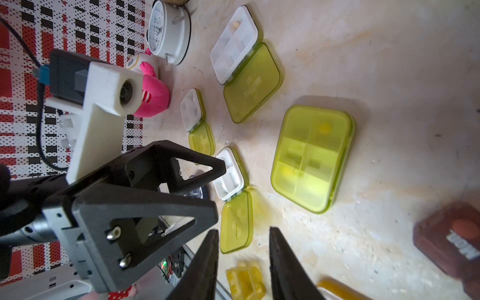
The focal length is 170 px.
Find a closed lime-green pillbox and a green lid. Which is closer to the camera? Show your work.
Closed lime-green pillbox: pixel (311, 158), depth ~ 16.8 cm
Green lid: pixel (237, 223), depth ~ 23.6 cm
Compare the depths: 16.8 < 23.6
Answer: closed lime-green pillbox
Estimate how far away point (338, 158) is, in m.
0.153
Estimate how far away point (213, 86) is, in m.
0.320
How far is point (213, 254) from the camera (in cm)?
8.7
